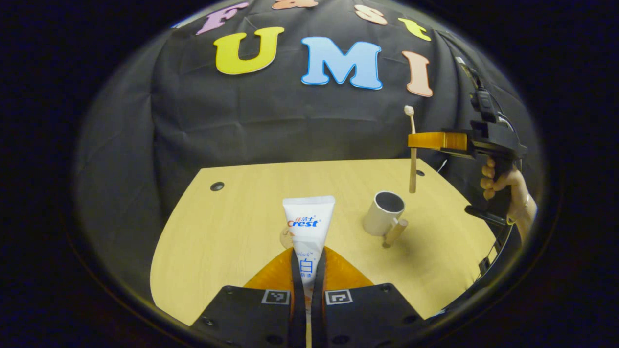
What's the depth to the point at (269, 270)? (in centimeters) I'd estimate 9.0 cm.
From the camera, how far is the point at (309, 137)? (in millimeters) I'd estimate 853 mm.
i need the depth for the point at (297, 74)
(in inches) Around 25.2 in.
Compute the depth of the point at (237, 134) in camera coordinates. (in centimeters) It's roughly 77.8 cm from the lens.
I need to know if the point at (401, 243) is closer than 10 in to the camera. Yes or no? No
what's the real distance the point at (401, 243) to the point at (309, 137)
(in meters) They're about 0.725 m apart.
